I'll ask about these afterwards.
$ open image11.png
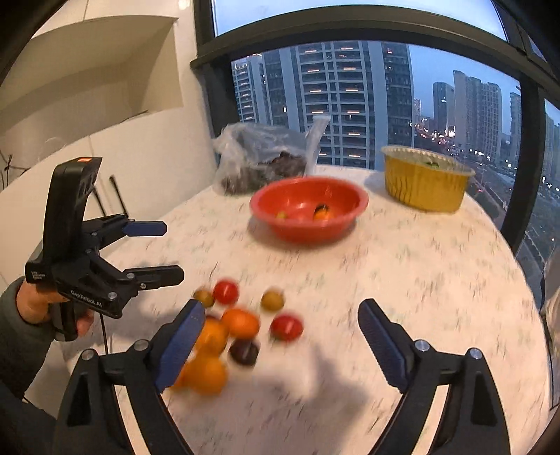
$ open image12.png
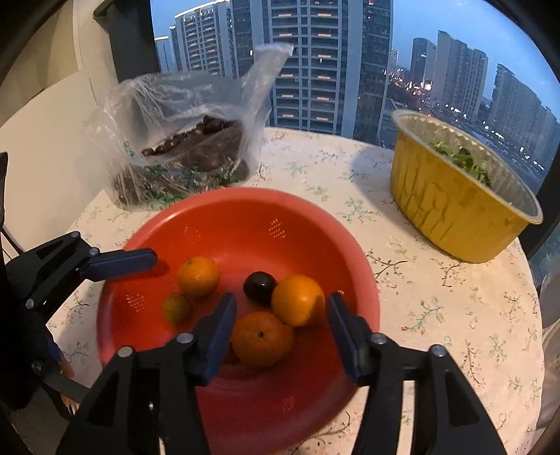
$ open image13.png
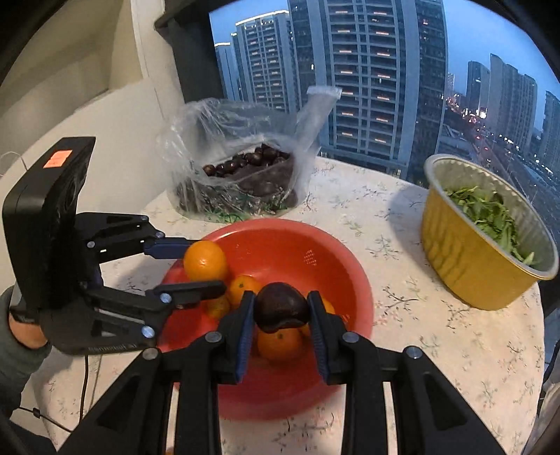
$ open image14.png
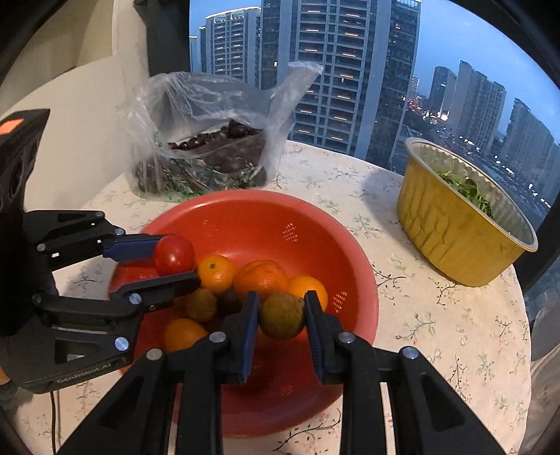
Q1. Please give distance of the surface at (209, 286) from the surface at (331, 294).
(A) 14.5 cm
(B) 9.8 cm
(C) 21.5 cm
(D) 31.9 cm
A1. (B)

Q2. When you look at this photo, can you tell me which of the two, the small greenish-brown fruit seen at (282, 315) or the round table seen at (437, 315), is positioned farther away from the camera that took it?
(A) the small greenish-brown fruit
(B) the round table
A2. (B)

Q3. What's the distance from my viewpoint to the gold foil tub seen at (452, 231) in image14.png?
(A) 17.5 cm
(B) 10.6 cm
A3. (A)

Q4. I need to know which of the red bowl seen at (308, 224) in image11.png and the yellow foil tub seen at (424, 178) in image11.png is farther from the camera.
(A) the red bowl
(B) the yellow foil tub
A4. (B)

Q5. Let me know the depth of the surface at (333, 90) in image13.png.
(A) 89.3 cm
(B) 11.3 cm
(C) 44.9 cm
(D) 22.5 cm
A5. (D)

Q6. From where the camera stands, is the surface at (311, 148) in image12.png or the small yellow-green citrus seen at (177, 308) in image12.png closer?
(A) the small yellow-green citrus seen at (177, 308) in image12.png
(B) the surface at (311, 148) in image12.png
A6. (A)

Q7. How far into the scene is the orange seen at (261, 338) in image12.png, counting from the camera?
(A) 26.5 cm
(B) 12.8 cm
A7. (B)

